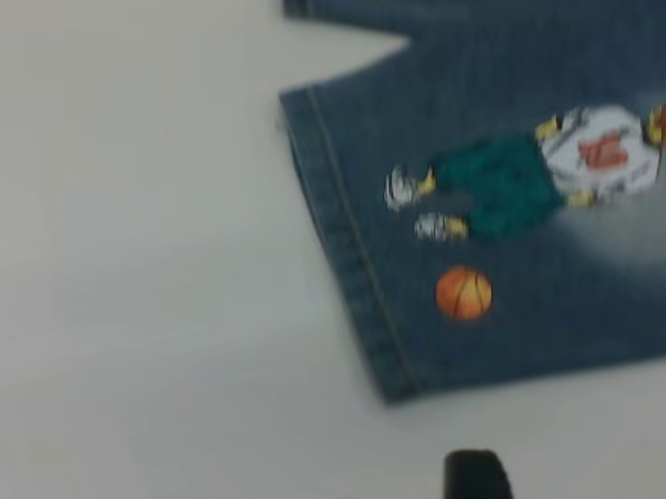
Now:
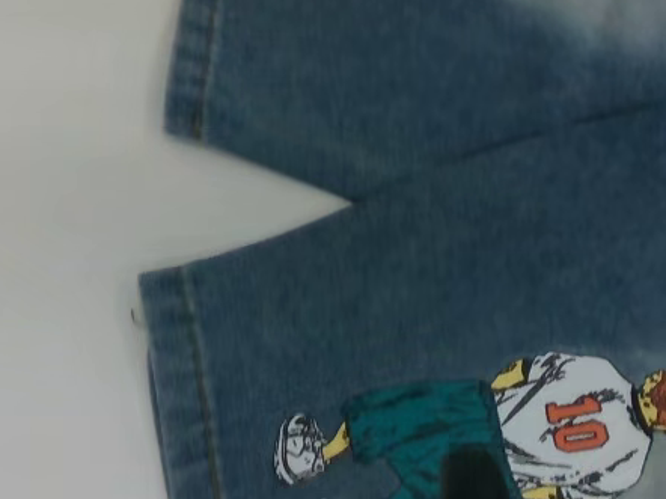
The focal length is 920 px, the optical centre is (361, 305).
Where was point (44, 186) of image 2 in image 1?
[219, 55]
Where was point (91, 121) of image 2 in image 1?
[242, 18]
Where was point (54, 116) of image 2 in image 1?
[220, 18]
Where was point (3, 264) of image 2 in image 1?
[202, 99]
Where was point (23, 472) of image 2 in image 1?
[229, 204]
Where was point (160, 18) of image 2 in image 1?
out of view
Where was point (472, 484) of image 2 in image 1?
on the gripper
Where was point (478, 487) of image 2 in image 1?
on the gripper
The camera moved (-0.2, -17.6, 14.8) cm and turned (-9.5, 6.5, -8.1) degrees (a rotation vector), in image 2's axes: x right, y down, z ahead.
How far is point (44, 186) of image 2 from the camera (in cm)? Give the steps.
Same point in image 1: (219, 55)
Lens distortion: small
Without the rotation = (219, 55) rotated by (9.5, -6.5, 8.1) degrees = (149, -153)
Parallax in y = -153 − 186 = -339 px
Pixels from centre = -153 − 305 = -458 px
Depth = (focal length × move down − pixels from centre × move ahead) / parallax = (920 × (-17.6) − (-458) × 14.8) / (-339) = (-16192 − (-6778.4)) / (-339) = -9413.6 / (-339) = 27.8 cm
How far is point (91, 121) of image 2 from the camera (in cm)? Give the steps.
Same point in image 1: (242, 18)
Lens distortion: small
Without the rotation = (242, 18) rotated by (9.5, -6.5, 8.1) degrees = (179, -191)
Parallax in y = -191 − 121 = -312 px
Pixels from centre = -191 − 305 = -496 px
Depth = (focal length × move down − pixels from centre × move ahead) / parallax = (920 × (-17.6) − (-496) × 14.8) / (-312) = (-16192 − (-7340.8)) / (-312) = -8851.2 / (-312) = 28.4 cm
